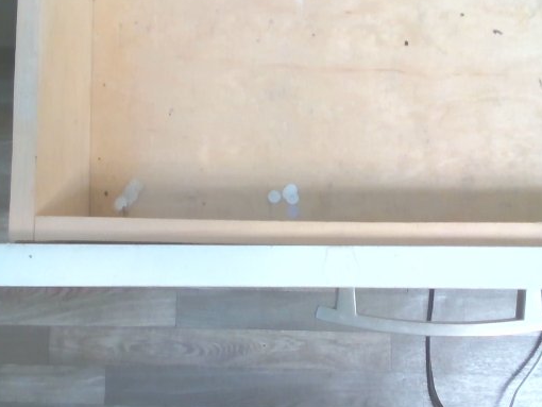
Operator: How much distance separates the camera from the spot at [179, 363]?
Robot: 1106 mm, roughly.
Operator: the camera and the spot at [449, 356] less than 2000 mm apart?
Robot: Yes
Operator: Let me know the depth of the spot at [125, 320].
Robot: It's 1113 mm away.
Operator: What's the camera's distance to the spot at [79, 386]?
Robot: Its depth is about 1108 mm.
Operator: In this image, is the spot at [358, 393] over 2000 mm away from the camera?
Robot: No
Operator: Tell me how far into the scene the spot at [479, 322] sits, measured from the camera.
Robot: Estimated at 1090 mm.
